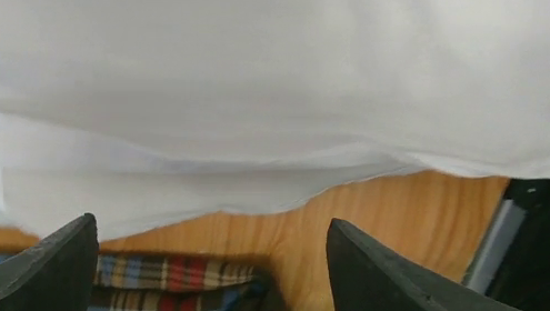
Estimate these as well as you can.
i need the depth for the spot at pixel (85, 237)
It's about 12.6 cm away.

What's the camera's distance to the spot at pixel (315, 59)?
I'd say 17.0 cm.

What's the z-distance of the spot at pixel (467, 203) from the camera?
Roughly 20.2 cm.

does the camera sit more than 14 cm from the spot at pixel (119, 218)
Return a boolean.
True

